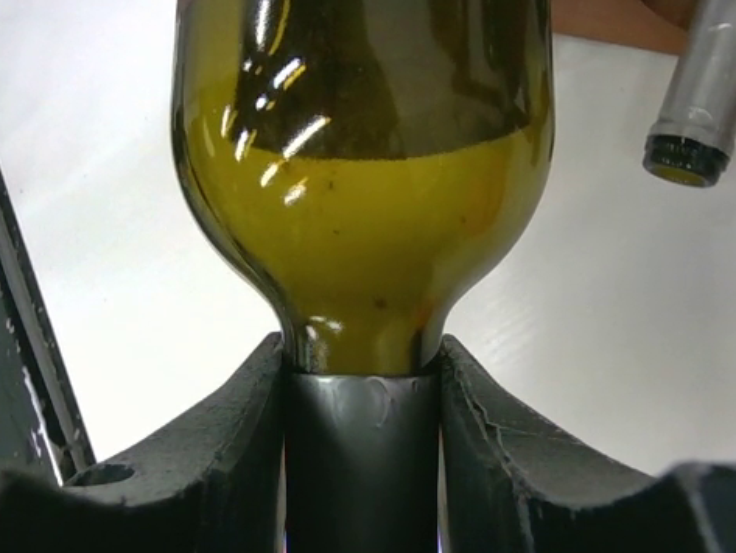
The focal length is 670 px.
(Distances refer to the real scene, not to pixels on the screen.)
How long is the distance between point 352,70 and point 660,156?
0.174m

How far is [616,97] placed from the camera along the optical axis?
0.935 feet

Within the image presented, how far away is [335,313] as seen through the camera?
113mm

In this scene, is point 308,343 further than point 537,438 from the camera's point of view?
Yes

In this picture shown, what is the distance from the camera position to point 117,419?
1.167 ft

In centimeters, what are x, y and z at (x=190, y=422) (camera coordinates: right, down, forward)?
(-2.5, 2.0, 9.4)

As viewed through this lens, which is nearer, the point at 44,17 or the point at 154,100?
the point at 154,100

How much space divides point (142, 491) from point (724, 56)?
0.239 metres

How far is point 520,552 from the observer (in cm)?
6.5

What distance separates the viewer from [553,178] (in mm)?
289

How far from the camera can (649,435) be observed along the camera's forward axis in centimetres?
25.6

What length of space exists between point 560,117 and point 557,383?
11.5cm

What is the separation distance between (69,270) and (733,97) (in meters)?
0.344

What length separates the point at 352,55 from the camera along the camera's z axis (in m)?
0.101

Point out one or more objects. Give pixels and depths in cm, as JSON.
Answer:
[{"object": "wine bottle", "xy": [361, 175], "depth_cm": 10.2}]

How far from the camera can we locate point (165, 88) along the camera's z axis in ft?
1.269

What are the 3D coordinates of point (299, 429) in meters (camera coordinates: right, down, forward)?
(-0.011, 0.026, 0.113)
